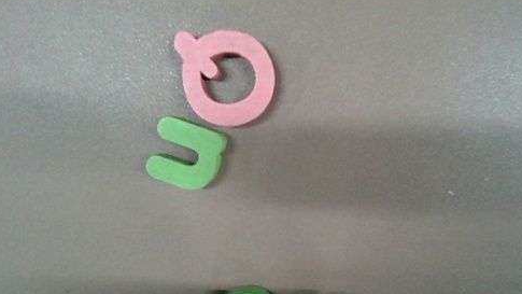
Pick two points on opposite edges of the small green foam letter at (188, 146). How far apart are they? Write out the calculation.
True size ≈ 2.3 cm
Edge pixels: (176, 186), (195, 124)
Apparent size = √((195 − 176)² + (186 − 124)²) = 65 px
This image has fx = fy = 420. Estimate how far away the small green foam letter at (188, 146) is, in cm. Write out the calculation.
Depth = focal length × true size / apparent size = 420 × 2.3 / 65 = 14.9 cm
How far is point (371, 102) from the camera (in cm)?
15.3
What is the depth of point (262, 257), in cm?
16.2
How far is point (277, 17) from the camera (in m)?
0.148
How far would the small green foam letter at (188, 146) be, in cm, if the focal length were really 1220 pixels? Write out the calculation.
Depth = focal length × true size / apparent size = 1220 × 2.3 / 65 = 43.2 cm
